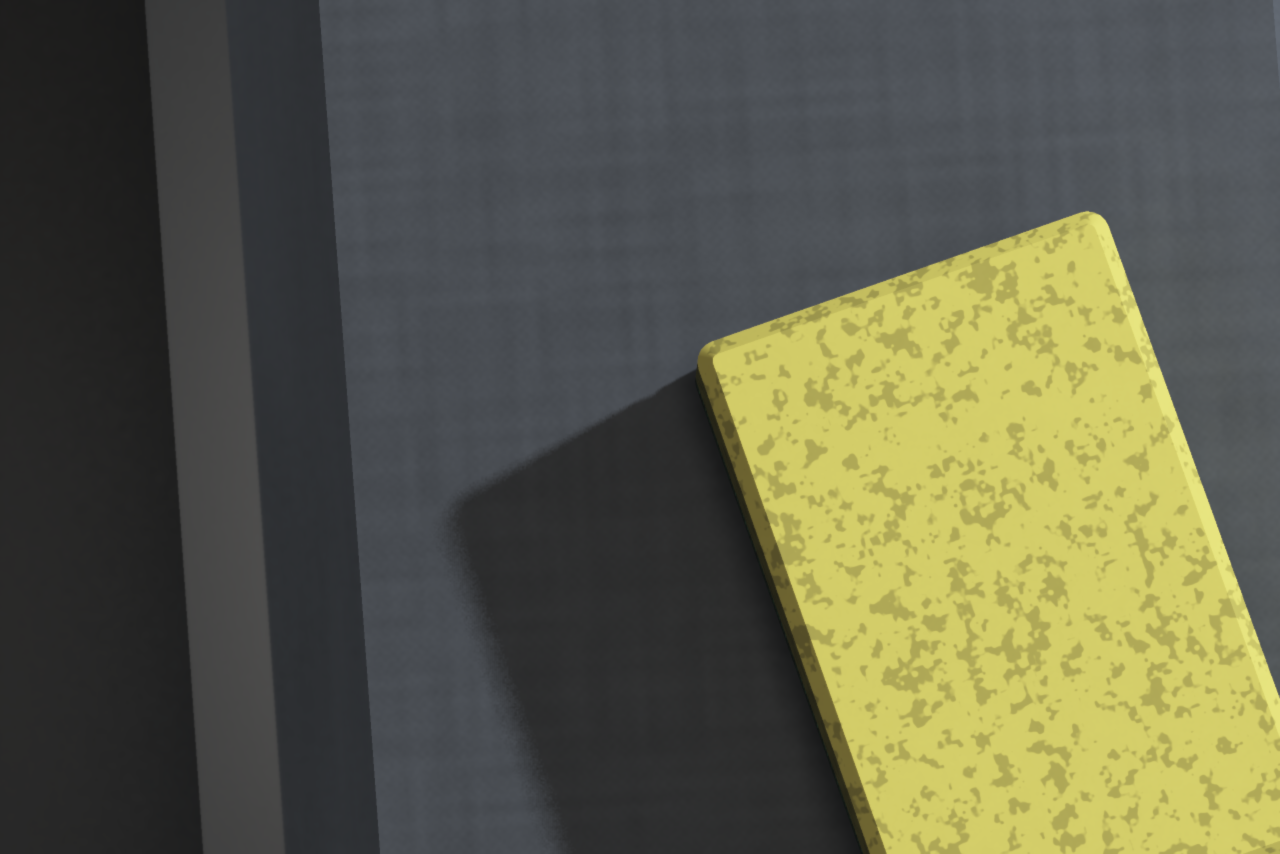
How far from the spot at pixel (1047, 701) is the spot at pixel (482, 13)?
A. 84 millimetres
B. 127 millimetres
Answer: B
I want to know how far the spot at pixel (826, 711) is from the camera.
A. 611 millimetres
B. 307 millimetres
Answer: A
I need the actual distance from the spot at pixel (1167, 295) to the spot at pixel (174, 166), not the on-screen one.
A. 209 millimetres
B. 139 millimetres
C. 315 millimetres
Answer: A
Which is further off, the spot at pixel (1047, 701) or the spot at pixel (174, 166)?
A. the spot at pixel (174, 166)
B. the spot at pixel (1047, 701)
Answer: B
How far from the camera would you say the spot at pixel (943, 713) is?
A. 921 millimetres
B. 610 millimetres
Answer: B
Tell me the distance from the viewpoint to the spot at pixel (1167, 295).
A. 645 millimetres
B. 1134 millimetres
Answer: A
